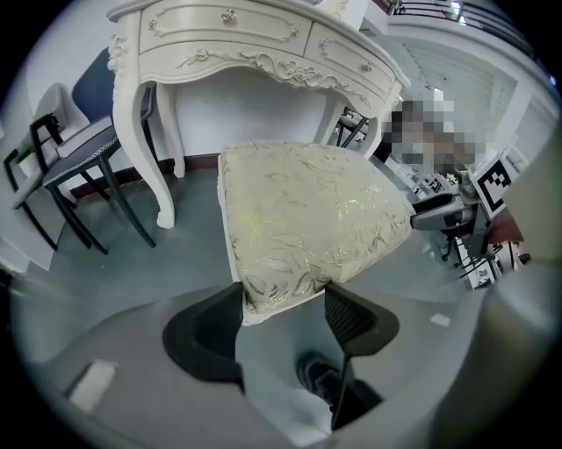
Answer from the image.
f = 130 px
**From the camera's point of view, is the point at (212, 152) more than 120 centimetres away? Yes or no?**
no

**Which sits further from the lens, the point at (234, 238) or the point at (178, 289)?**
the point at (178, 289)

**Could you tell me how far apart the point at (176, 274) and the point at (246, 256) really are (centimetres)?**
about 51.2 centimetres

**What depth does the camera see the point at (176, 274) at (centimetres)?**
about 39.9 centimetres

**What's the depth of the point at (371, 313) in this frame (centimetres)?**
about 4.2 centimetres

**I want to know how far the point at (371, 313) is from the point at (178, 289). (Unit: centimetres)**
about 55.9 centimetres

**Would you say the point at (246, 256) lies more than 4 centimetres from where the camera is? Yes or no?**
yes

